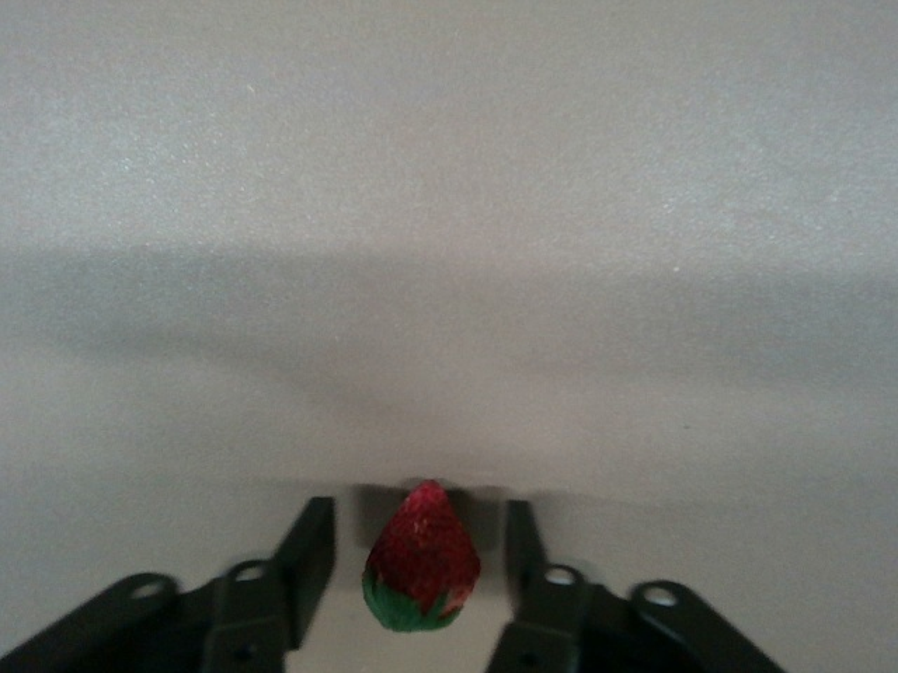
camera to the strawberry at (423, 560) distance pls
14.2 cm.
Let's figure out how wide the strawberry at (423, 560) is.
2.9 cm.
